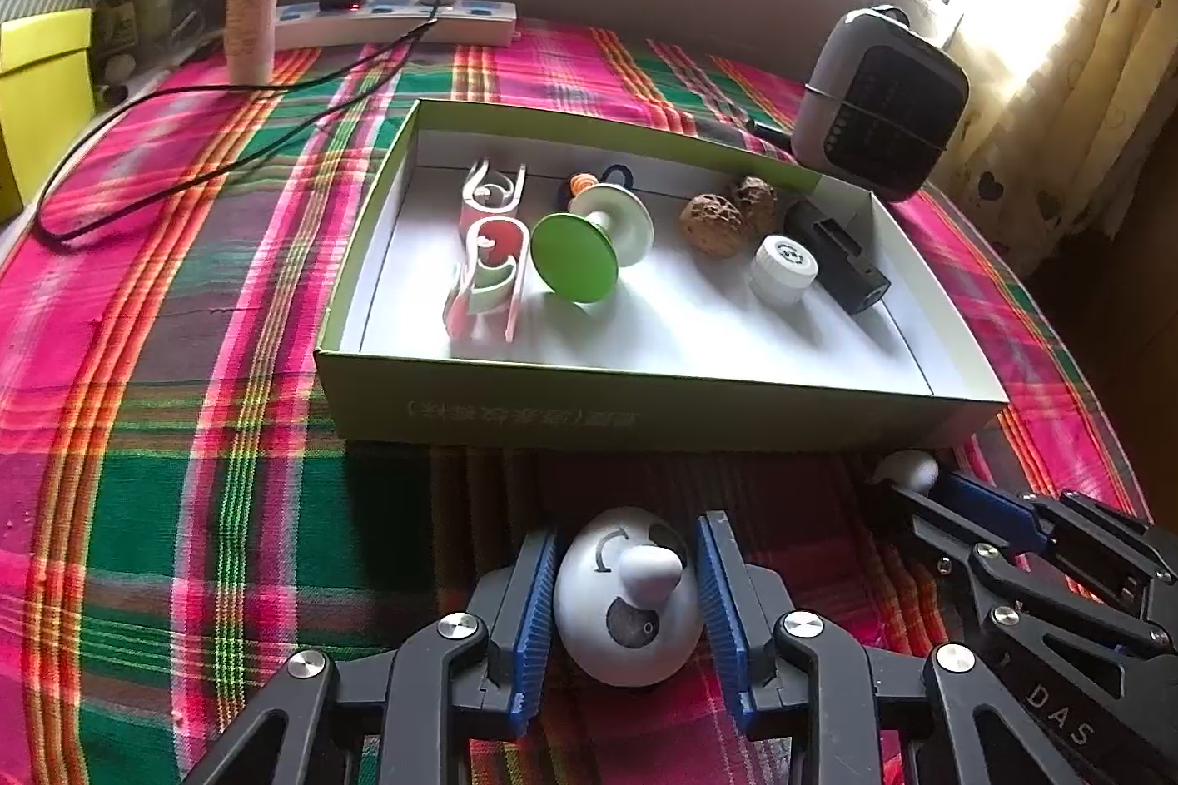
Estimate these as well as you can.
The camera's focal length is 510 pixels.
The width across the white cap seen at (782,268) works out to 26 mm.
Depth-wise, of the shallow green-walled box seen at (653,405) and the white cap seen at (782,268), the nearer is the shallow green-walled box.
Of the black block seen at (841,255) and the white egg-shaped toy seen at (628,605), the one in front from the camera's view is the white egg-shaped toy.
